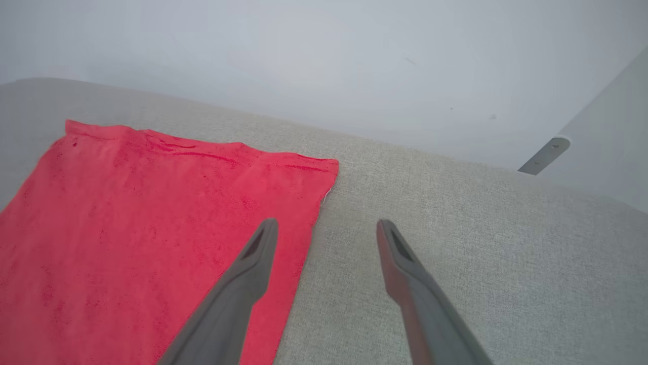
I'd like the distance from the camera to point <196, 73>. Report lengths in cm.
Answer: 46.6 cm
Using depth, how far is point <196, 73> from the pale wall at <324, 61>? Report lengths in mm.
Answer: 254 mm
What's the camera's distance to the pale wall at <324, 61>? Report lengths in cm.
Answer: 38.1 cm
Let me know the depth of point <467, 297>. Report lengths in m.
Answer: 0.230 m
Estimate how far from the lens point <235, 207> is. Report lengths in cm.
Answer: 26.9 cm
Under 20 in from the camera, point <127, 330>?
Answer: Yes
